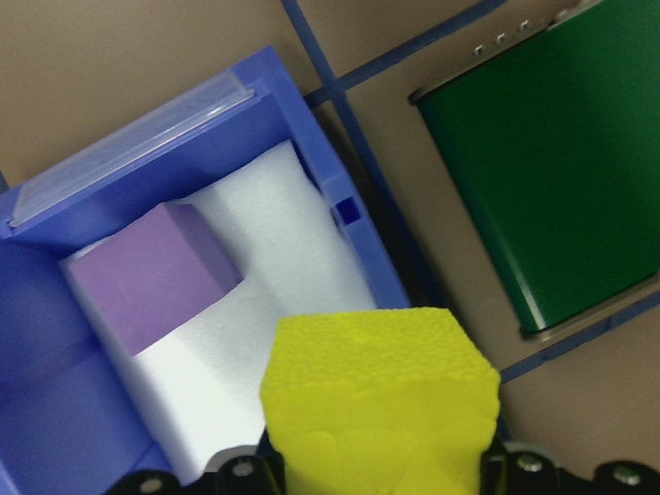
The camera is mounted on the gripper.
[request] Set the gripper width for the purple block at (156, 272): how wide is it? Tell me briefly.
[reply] Looks like 7.7 cm.
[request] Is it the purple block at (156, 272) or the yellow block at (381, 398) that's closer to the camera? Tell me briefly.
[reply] Going with the yellow block.
